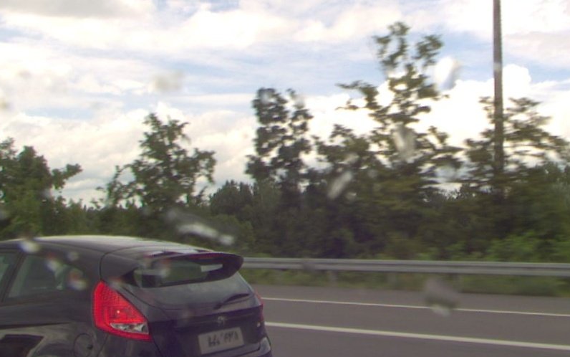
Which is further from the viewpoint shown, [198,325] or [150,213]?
[150,213]

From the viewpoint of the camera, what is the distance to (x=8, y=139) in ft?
199

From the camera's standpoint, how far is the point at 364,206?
32.0 meters

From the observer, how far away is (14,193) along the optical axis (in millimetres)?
51227

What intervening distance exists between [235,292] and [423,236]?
22.0 meters

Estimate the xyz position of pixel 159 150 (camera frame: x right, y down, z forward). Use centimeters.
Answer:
(-638, -137, 3679)

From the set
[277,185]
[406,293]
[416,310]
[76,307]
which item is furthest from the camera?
[277,185]

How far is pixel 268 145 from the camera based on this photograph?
30.8 metres

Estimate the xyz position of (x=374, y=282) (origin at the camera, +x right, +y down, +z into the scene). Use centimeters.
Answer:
(262, 292, 2025)

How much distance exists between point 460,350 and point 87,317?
5.66m

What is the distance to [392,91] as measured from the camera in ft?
90.7

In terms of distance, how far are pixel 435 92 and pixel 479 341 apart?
18912 millimetres

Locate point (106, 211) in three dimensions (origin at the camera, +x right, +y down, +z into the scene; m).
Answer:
(-10.67, 1.94, 43.22)

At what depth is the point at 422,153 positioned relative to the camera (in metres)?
27.6

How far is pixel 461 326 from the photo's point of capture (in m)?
11.0

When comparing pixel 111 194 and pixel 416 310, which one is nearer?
pixel 416 310

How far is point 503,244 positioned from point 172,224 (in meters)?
18.6

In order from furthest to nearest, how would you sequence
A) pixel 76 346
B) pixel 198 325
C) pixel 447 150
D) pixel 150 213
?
pixel 150 213 → pixel 447 150 → pixel 76 346 → pixel 198 325

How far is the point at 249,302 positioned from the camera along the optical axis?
12.4ft

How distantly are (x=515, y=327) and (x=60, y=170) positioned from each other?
42775 mm

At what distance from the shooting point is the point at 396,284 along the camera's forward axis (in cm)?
1943

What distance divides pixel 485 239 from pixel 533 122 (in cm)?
527

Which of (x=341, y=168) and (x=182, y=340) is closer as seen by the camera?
(x=182, y=340)
